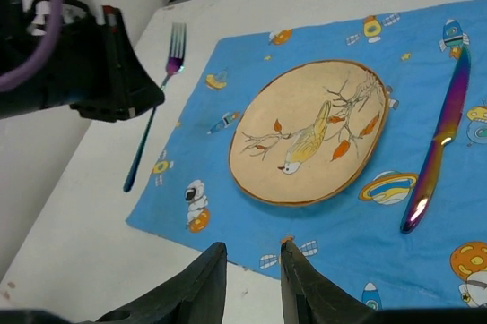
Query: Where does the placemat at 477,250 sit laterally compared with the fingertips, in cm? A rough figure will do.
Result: Right: 18 centimetres
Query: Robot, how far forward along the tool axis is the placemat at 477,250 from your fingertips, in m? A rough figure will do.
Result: Around 0.07 metres
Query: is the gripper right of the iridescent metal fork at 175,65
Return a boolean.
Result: True
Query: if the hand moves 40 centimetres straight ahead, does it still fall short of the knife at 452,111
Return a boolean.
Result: False
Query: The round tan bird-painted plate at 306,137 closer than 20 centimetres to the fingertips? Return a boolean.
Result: False
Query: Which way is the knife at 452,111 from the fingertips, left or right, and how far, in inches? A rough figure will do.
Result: Right: 8 inches
